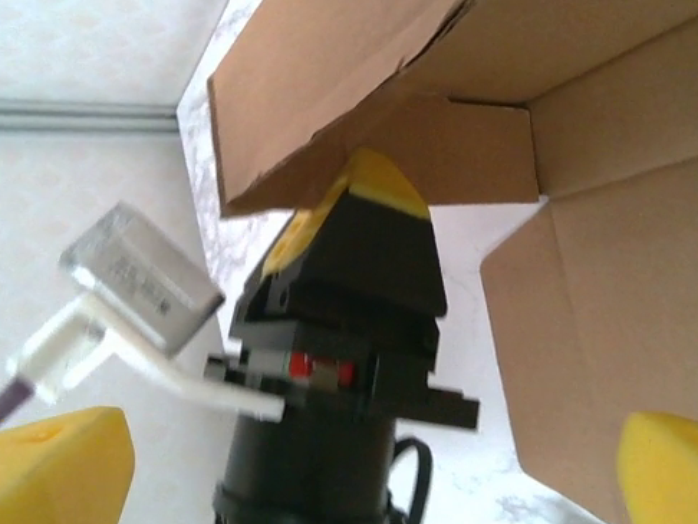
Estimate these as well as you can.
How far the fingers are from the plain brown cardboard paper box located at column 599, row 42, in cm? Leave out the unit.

17.8

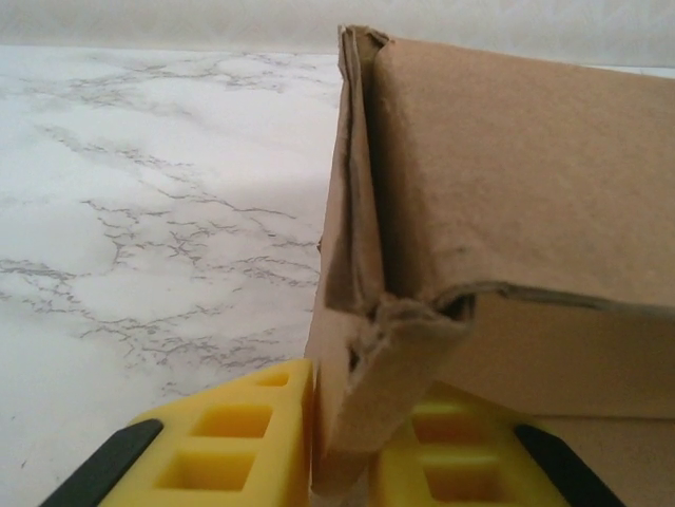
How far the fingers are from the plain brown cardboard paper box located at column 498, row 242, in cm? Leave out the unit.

5.8

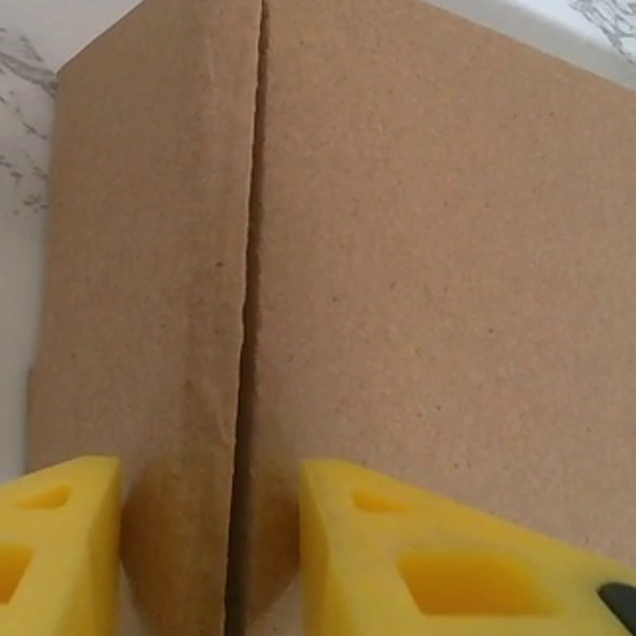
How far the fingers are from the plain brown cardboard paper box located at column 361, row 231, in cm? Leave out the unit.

3.9

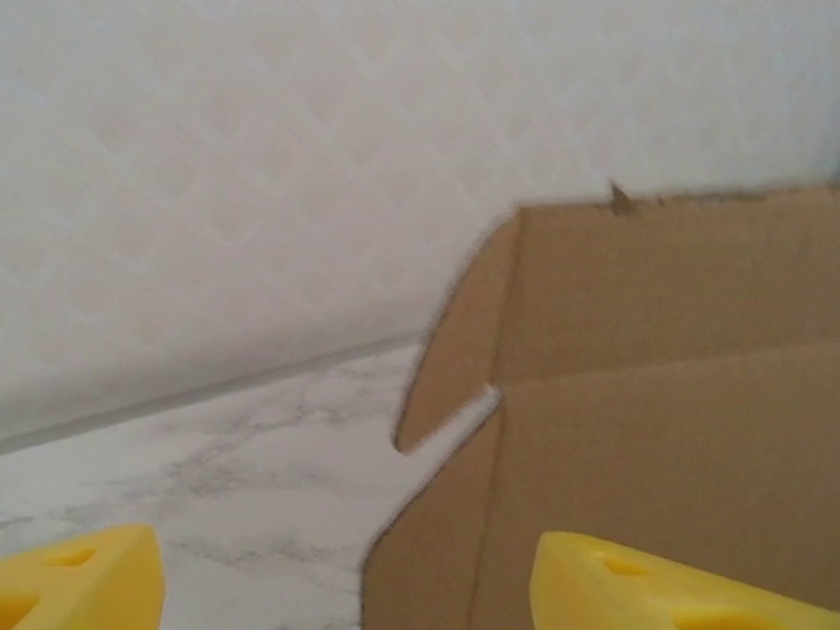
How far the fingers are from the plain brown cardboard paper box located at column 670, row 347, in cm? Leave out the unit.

11.6

